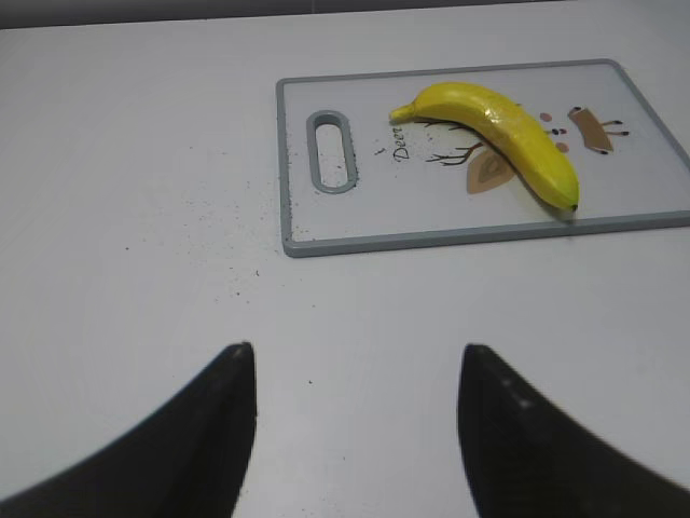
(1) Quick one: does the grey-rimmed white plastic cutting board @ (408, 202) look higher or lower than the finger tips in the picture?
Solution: Higher
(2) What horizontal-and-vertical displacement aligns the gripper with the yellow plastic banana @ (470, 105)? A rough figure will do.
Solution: Right 4 inches and up 1 inch
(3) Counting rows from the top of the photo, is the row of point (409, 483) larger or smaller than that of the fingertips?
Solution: Larger
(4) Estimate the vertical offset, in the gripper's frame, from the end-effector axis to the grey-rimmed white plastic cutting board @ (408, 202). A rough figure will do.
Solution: Down 2 inches
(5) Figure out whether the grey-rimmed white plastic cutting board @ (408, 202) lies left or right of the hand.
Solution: Right
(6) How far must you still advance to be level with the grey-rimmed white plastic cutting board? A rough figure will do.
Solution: Approx. 13 inches
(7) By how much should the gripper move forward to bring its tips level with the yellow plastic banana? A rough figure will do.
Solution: Approx. 15 inches
